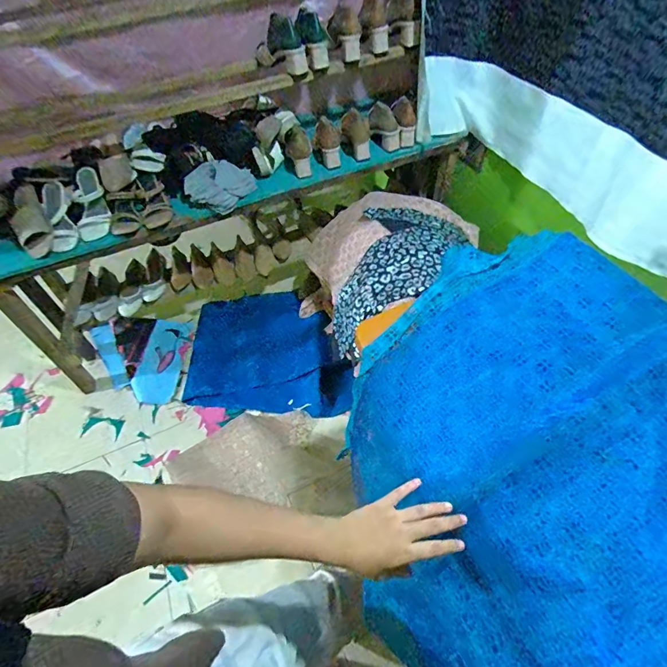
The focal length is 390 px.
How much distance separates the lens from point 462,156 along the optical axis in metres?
1.323

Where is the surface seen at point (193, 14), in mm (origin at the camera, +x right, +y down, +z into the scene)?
(-399, -913, 1121)

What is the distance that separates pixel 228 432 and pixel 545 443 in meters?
1.073

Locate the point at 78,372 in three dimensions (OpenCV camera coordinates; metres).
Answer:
(-0.873, 0.132, 1.342)

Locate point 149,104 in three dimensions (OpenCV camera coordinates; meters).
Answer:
(-0.516, -0.643, 1.102)

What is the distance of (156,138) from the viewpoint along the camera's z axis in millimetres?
1175

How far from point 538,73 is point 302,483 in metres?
1.278

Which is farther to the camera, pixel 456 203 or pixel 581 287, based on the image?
pixel 456 203

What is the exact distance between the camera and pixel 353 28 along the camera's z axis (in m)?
1.055

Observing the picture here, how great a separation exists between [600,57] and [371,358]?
0.838 metres

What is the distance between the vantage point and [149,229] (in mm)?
1124

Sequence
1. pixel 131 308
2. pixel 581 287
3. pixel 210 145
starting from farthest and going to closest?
pixel 131 308 > pixel 210 145 > pixel 581 287

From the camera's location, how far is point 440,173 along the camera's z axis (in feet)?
4.559

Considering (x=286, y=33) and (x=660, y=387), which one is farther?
(x=286, y=33)

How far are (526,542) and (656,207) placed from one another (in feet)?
2.501

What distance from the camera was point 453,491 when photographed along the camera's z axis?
0.521 meters

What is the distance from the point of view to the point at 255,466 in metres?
1.234

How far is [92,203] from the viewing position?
1121 mm

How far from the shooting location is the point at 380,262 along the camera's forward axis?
1.057 meters

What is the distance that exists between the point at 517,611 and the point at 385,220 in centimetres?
100.5

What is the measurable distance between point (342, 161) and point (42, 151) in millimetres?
867

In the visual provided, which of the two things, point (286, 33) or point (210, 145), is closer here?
point (286, 33)

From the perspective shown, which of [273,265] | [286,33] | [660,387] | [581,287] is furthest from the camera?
[273,265]
